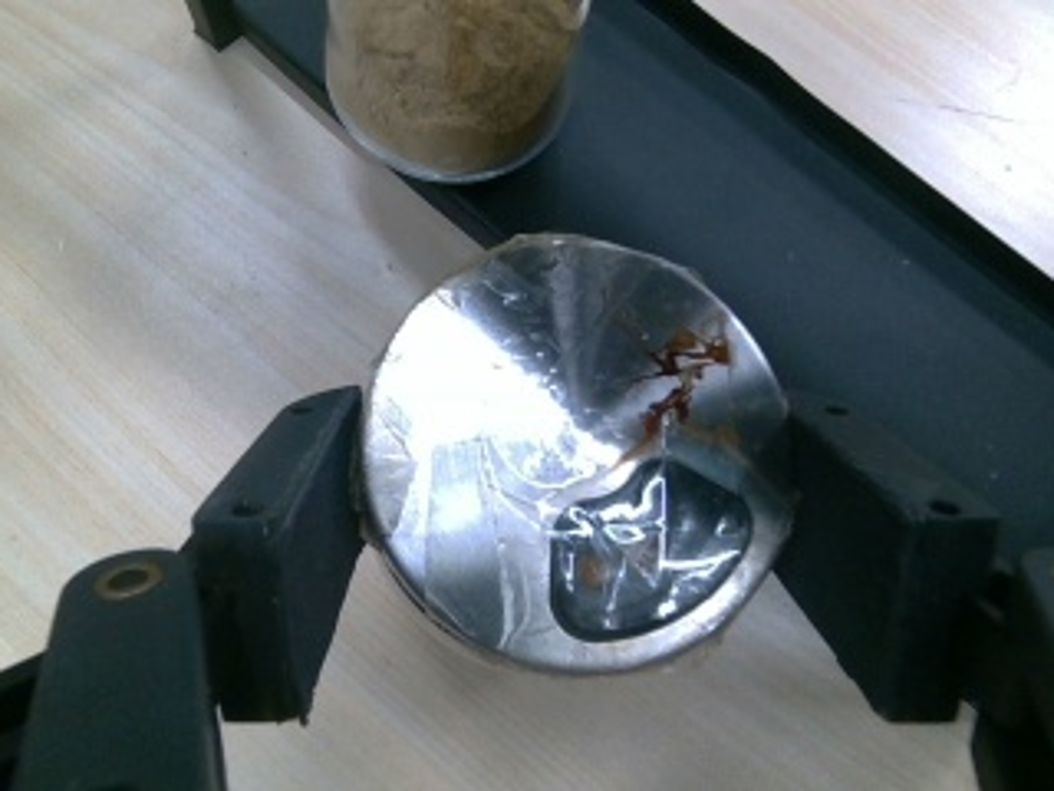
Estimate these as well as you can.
How wide is the silver-lidded jar located at x=574, y=403 where the fingers would close on it? (Unit: inches) Tell me briefly.
To grasp the silver-lidded jar located at x=574, y=403, the gripper must open about 1.9 in.
